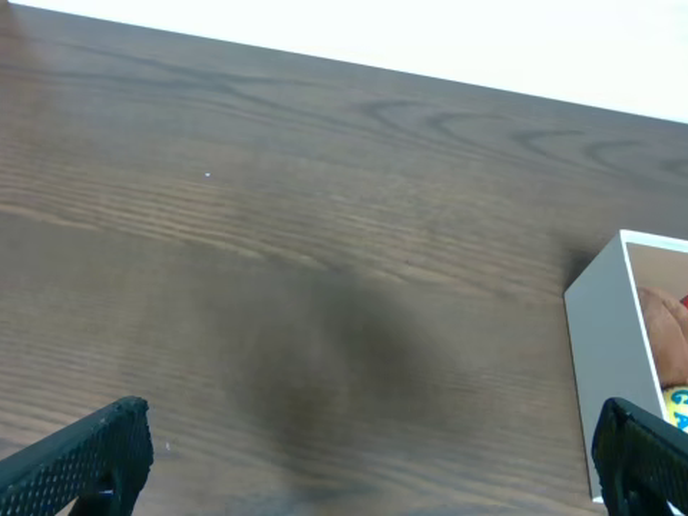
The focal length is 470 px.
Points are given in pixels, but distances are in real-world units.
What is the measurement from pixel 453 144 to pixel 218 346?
14.32 inches

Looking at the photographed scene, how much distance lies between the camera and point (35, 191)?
47.2 centimetres

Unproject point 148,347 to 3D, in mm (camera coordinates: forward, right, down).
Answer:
(386, -159, 73)

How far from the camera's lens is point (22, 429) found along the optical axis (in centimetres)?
34.3

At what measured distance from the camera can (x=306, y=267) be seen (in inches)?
17.46

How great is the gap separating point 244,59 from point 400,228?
34.1cm

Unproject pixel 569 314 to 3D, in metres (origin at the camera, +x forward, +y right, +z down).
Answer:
(0.426, 0.212, 0.053)

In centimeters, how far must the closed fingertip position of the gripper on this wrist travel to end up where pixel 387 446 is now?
28.2

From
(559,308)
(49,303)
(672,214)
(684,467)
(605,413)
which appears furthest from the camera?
(672,214)

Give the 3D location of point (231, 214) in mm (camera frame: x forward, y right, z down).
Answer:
(474, -112, -44)

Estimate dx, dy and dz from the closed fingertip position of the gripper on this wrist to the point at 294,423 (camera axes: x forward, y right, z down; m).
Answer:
(0.263, -0.041, 0.093)

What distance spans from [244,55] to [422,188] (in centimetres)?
32.2

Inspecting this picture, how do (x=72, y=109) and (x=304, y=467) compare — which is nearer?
(x=304, y=467)

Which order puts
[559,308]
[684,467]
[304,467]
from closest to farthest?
1. [684,467]
2. [304,467]
3. [559,308]

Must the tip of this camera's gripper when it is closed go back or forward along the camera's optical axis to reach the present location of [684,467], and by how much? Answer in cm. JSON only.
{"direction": "back", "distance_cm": 3.0}

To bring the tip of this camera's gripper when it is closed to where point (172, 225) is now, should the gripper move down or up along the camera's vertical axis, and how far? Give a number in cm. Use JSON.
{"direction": "up", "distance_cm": 6.5}

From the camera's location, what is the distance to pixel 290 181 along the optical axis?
1.662 ft

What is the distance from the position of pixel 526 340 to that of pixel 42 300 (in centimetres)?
42.3

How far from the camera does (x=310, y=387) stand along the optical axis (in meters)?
0.375

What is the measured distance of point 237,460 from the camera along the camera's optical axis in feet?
1.116

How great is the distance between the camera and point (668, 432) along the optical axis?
0.237 feet

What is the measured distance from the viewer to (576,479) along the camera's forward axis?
0.347 metres

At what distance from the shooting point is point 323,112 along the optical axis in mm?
580

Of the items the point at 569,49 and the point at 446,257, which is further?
the point at 569,49

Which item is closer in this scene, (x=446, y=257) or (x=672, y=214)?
(x=446, y=257)

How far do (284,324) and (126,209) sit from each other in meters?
0.202

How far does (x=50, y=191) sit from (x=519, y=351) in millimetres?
477
